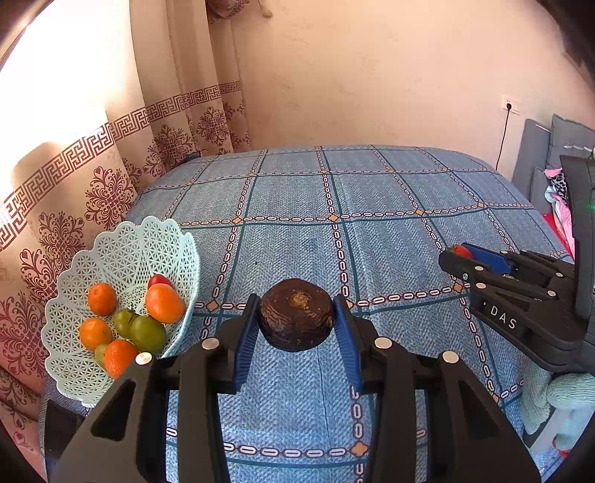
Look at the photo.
With two side-by-side cameras at this spot, which would have the smaller pixel offset between views: the dark brown wrinkled round fruit at pixel (296, 309) or the small red fruit at pixel (162, 277)?
Answer:
the small red fruit
If I nudge the small red fruit at pixel (162, 277) away from the dark brown wrinkled round fruit at pixel (296, 309), which way does it travel in the photo, left or right?
Answer:
left
If the camera may only move in a straight line, which of the dark brown wrinkled round fruit at pixel (296, 309) or the small red fruit at pixel (162, 277) is the shorter trip to bump?
Answer:
the dark brown wrinkled round fruit
